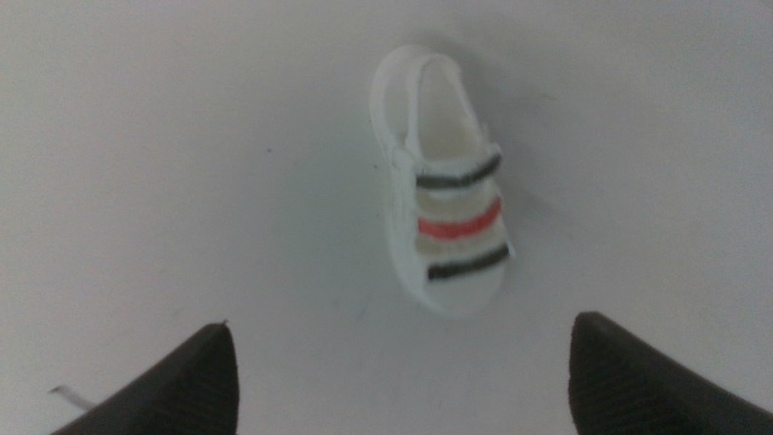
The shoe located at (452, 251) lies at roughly 24.5 centimeters from the camera.
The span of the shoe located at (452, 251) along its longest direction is 13.7 centimeters.
